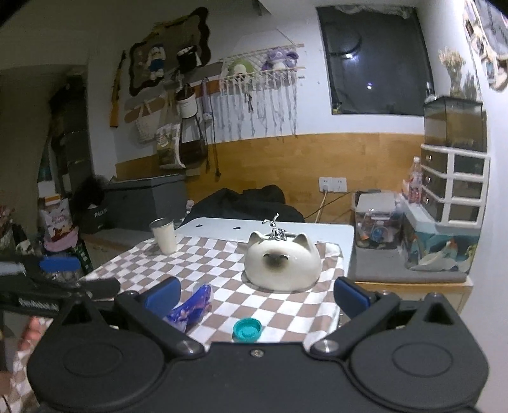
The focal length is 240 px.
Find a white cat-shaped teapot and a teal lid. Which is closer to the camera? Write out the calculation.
White cat-shaped teapot: at (281, 261), depth ~ 48.3 cm
Teal lid: at (246, 328), depth ~ 39.3 cm
Depths: 39.3 < 48.3
Closer: teal lid
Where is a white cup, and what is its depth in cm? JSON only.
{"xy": [163, 228], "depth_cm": 70.2}
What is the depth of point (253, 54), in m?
1.27
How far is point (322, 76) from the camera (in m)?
1.21
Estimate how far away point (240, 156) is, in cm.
157.3
